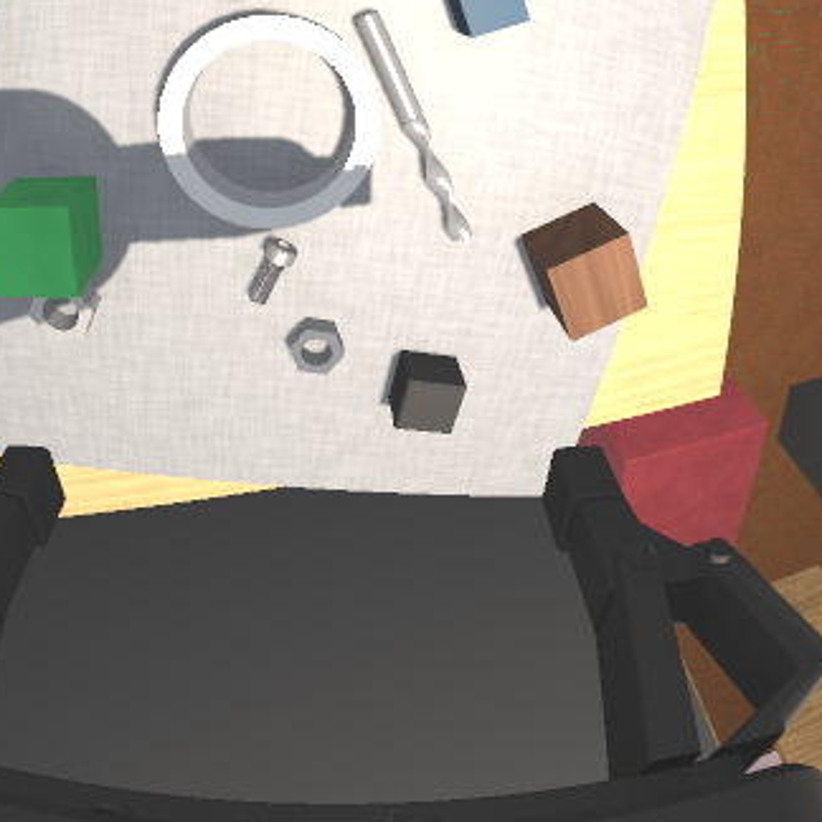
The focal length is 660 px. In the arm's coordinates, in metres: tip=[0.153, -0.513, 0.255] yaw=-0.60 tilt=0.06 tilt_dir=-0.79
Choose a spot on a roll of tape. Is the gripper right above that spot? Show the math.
Roll of tape: at (262, 201)
Where the gripper would land: (300, 166)
Gap right in the image ~ -0.017 m
Gap up in the image ~ -0.012 m
Image right, in the arm's axes = (cos(yaw), sin(yaw)) = (cos(-0.60), sin(-0.60)) = (0.825, -0.565)
Image up, in the arm's axes = (-sin(yaw), cos(yaw)) = (0.565, 0.825)
Move = gap right * image right + gap up * image up = -0.017 * (0.825, -0.565) + (-0.012) * (0.565, 0.825) = (-0.021, 0.000) m
Target = tip + move = (0.153, -0.513) + (-0.021, 0.000) = (0.132, -0.513) m
Distance to move = sqrt((-0.021)**2 + 0.000**2) = 0.021 m
Lined up (within 0.02 m)? 0.021 >= 0.02, so no
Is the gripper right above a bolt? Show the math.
Bolt: at (272, 270)
Where the gripper would land: (300, 166)
Gap right in the image ~ -0.015 m
Gap up in the image ~ -0.048 m
Image right, in the arm's axes = (cos(yaw), sin(yaw)) = (cos(-0.60), sin(-0.60)) = (0.825, -0.565)
Image up, in the arm's axes = (-sin(yaw), cos(yaw)) = (0.565, 0.825)
Move = gap right * image right + gap up * image up = -0.015 * (0.825, -0.565) + (-0.048) * (0.565, 0.825) = (-0.039, -0.031) m
Target = tip + move = (0.153, -0.513) + (-0.039, -0.031) = (0.114, -0.544) m
Distance to move = sqrt((-0.039)**2 + (-0.031)**2) = 0.050 m
Lined up (within 0.02 m)? 0.050 >= 0.02, so no
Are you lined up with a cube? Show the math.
Cube: at (41, 237)
Where the gripper would land: (300, 166)
Gap right in the image ~ -0.115 m
Gap up in the image ~ -0.012 m
Image right, in the arm's axes = (cos(yaw), sin(yaw)) = (cos(-0.60), sin(-0.60)) = (0.825, -0.565)
Image up, in the arm's axes = (-sin(yaw), cos(yaw)) = (0.565, 0.825)
Move = gap right * image right + gap up * image up = -0.115 * (0.825, -0.565) + (-0.012) * (0.565, 0.825) = (-0.102, 0.055) m
Target = tip + move = (0.153, -0.513) + (-0.102, 0.055) = (0.051, -0.458) m
Distance to move = sqrt((-0.102)**2 + 0.055**2) = 0.116 m
Lined up (within 0.02 m)? 0.116 >= 0.02, so no
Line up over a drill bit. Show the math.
Drill bit: at (409, 115)
Where the gripper would land: (300, 166)
Gap right in the image ~ 0.050 m
Gap up in the image ~ 0.027 m
Image right, in the arm's axes = (cos(yaw), sin(yaw)) = (cos(-0.60), sin(-0.60)) = (0.825, -0.565)
Image up, in the arm's axes = (-sin(yaw), cos(yaw)) = (0.565, 0.825)
Move = gap right * image right + gap up * image up = 0.050 * (0.825, -0.565) + 0.027 * (0.565, 0.825) = (0.057, -0.006) m
Target = tip + move = (0.153, -0.513) + (0.057, -0.006) = (0.210, -0.519) m
Distance to move = sqrt(0.057**2 + (-0.006)**2) = 0.057 m
Lined up before moving (within 0.02 m)? 0.057 >= 0.02, so no
